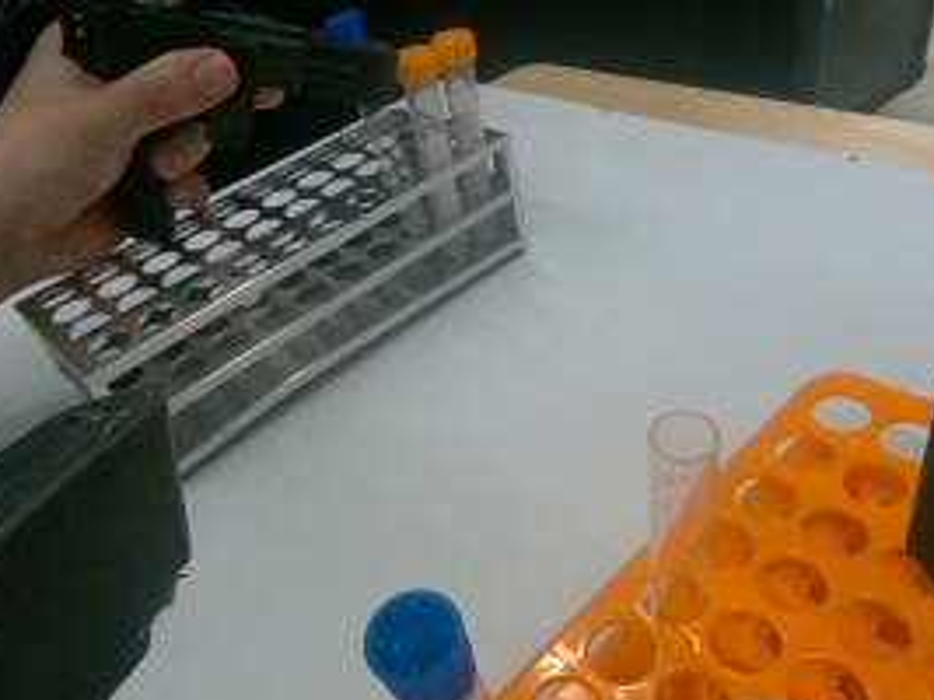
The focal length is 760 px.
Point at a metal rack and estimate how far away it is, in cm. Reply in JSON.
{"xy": [152, 306], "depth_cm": 33.8}
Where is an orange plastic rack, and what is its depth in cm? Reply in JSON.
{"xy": [830, 631], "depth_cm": 19.2}
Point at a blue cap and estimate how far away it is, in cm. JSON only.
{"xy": [418, 649], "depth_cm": 12.6}
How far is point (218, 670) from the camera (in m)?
0.279
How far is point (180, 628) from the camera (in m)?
0.297
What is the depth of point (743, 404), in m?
0.327
